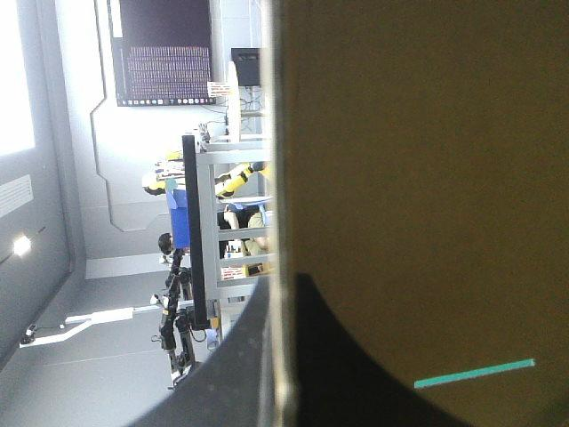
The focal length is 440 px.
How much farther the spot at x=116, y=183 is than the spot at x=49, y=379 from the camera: 3.4 ft.
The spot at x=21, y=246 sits 11.1 ft from the camera.
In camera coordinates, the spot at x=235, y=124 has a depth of 10.0 ft.
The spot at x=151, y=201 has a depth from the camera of 13.8 ft.
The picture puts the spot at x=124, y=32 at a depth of 12.4 ft.
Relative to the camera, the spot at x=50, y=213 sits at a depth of 12.6 ft.
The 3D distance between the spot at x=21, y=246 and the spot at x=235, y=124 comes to 6.3 ft.
